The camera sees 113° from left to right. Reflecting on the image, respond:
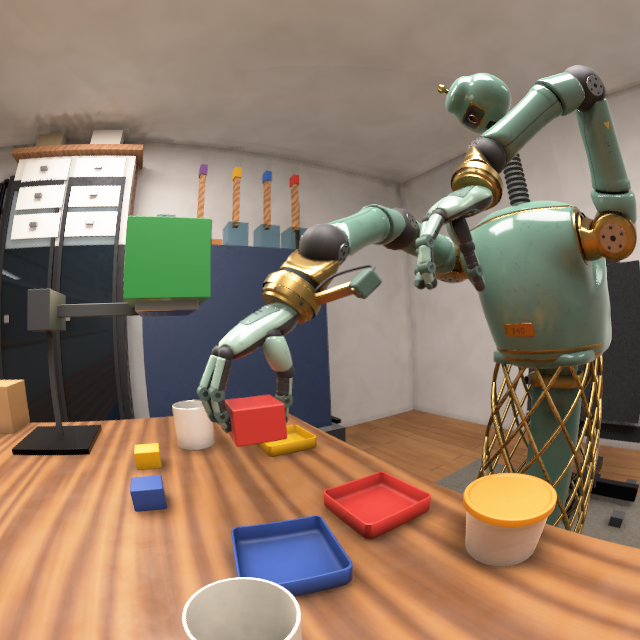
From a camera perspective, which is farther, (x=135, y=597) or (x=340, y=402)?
(x=340, y=402)

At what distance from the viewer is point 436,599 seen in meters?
0.20

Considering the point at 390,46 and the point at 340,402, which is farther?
the point at 340,402

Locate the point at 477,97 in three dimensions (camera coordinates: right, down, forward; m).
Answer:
(0.314, -0.443, 0.485)

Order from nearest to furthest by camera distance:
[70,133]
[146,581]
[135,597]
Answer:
[135,597]
[146,581]
[70,133]

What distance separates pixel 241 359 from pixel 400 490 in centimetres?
160.6

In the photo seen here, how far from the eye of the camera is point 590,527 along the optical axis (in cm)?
89.3

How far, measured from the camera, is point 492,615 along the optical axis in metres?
0.17

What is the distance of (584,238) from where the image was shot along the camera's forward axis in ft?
1.24

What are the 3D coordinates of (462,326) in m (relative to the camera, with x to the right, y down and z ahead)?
(1.376, 0.063, 2.923)

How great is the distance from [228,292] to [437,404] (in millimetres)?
2466

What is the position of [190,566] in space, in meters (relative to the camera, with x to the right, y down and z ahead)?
(-0.140, 0.267, 0.260)

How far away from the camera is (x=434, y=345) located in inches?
127.94

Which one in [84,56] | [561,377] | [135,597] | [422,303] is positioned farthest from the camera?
[422,303]

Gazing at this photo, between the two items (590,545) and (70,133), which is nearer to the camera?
(590,545)

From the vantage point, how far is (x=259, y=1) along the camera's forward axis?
1058 millimetres

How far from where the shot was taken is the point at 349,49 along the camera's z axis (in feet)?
4.83

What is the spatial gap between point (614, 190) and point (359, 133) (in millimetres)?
2603

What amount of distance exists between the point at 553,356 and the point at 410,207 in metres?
3.35

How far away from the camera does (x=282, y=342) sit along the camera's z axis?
0.30 metres

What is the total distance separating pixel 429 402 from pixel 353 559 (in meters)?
3.30

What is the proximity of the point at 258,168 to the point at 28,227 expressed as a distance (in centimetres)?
203.3

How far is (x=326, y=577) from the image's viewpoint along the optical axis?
0.766 feet
